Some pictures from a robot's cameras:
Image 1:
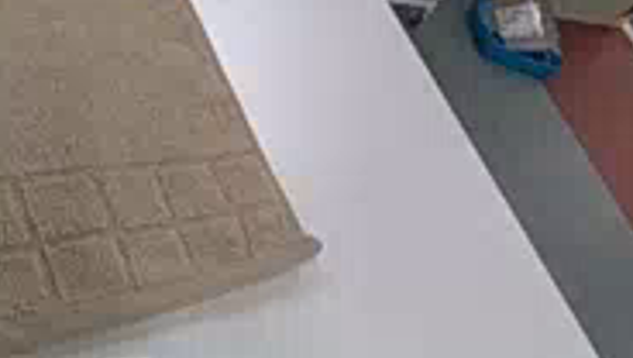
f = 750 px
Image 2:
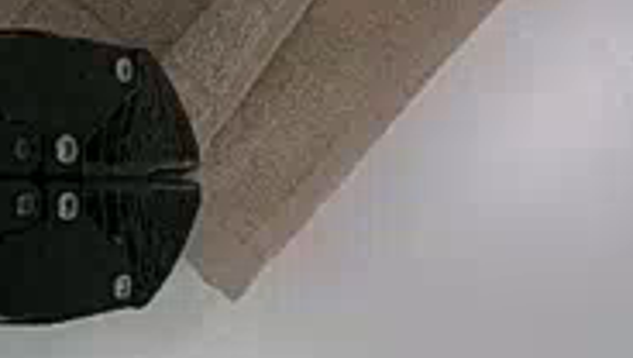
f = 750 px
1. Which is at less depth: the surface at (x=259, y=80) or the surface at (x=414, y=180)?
The surface at (x=259, y=80)
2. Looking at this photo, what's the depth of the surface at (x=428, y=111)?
Around 12.7 inches
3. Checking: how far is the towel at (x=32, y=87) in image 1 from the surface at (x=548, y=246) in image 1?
Around 66.0 inches
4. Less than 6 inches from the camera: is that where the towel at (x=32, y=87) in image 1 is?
No
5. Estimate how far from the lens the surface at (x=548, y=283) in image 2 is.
Around 14.9 inches
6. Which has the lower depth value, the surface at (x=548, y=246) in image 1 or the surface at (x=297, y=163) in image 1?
The surface at (x=297, y=163) in image 1
